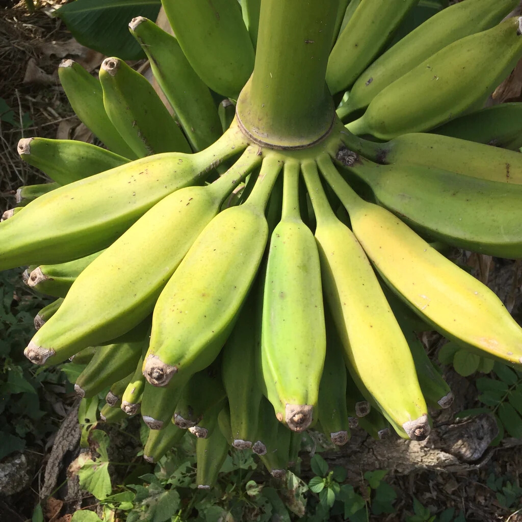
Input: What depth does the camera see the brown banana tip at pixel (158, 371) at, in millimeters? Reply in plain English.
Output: The brown banana tip at pixel (158, 371) has a depth from the camera of 366 mm.
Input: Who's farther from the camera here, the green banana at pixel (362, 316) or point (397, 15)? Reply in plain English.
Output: Looking at the green banana at pixel (362, 316) and point (397, 15), the one further back is point (397, 15).
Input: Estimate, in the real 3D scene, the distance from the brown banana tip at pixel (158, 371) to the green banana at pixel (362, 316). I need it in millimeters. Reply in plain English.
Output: As the crow flies, the brown banana tip at pixel (158, 371) to the green banana at pixel (362, 316) is 122 mm.
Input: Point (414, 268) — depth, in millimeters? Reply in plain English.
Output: In camera coordinates, point (414, 268) has a depth of 415 mm.
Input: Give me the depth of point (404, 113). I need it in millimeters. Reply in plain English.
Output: In camera coordinates, point (404, 113) has a depth of 473 mm.
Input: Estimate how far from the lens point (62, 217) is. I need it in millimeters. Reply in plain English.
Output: The depth of point (62, 217) is 419 mm.
